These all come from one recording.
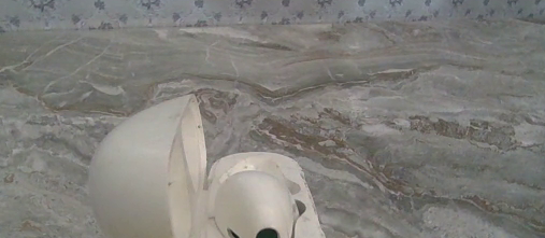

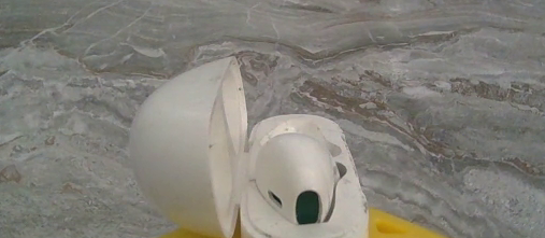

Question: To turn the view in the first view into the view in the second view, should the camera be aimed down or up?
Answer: down

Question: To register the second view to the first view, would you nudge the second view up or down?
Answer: down

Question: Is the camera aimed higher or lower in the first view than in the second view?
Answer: higher

